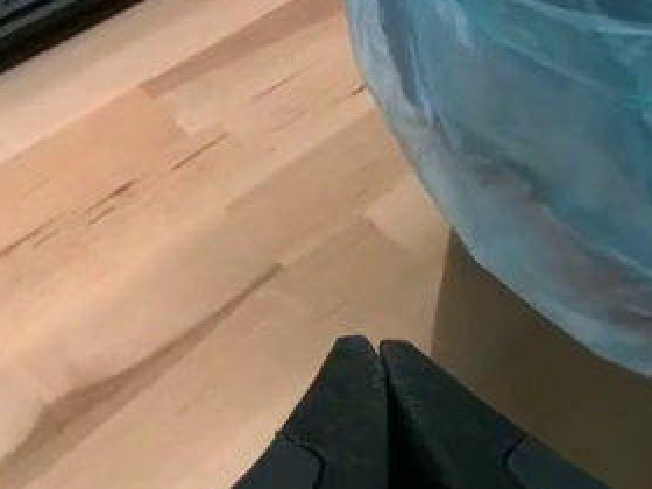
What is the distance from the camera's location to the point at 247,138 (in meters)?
0.374

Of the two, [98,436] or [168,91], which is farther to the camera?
[168,91]

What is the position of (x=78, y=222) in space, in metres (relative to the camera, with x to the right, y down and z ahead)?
(-0.113, -0.010, 0.343)

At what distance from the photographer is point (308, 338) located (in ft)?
1.039

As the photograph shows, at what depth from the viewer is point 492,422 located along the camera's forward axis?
0.076 m

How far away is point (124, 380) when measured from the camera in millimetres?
303

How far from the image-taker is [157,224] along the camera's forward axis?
344 millimetres

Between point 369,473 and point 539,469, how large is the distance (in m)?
0.015

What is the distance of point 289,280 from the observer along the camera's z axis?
0.332m

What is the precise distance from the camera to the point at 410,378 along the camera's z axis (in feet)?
0.289

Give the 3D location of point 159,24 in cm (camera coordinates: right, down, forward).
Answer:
(-9.2, -12.1, 41.4)

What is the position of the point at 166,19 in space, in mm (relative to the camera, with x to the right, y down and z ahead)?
(-89, -125, 417)

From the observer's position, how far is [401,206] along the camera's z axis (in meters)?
0.357

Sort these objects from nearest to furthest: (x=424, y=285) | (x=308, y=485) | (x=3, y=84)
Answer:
(x=308, y=485) < (x=424, y=285) < (x=3, y=84)

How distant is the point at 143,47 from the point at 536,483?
1.253ft

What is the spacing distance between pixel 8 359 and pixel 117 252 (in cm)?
6.4

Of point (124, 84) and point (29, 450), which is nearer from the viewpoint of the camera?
point (29, 450)

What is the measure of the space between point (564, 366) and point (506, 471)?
26.5 cm

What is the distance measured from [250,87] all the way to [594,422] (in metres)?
0.231

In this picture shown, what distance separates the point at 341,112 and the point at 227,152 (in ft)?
0.207

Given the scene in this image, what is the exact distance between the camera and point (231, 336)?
0.316m

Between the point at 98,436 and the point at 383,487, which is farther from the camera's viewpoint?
the point at 98,436

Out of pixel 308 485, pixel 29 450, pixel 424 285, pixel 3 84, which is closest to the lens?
pixel 308 485
